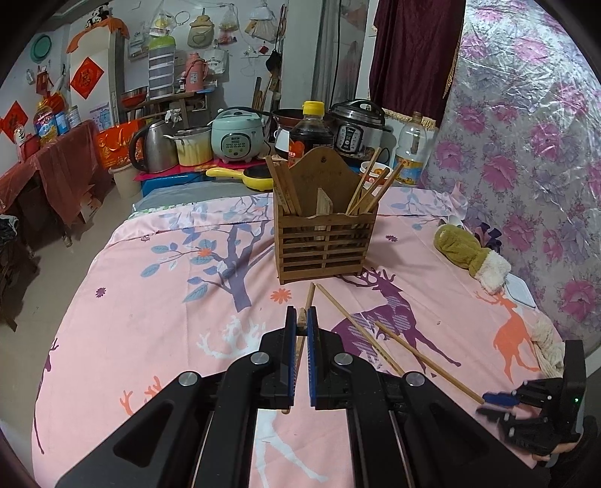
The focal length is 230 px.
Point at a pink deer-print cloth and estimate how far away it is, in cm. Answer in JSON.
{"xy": [182, 290], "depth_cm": 32.4}
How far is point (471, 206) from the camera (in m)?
0.59
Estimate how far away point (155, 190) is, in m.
0.68
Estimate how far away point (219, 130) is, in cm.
74.5
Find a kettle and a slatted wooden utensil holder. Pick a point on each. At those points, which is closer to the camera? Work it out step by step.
Kettle: pixel (159, 151), depth ≈ 74.1 cm
Slatted wooden utensil holder: pixel (314, 246), depth ≈ 34.0 cm
Depths: 34.0 < 74.1
Answer: slatted wooden utensil holder
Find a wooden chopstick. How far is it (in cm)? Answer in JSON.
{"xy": [385, 329], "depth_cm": 29.6}
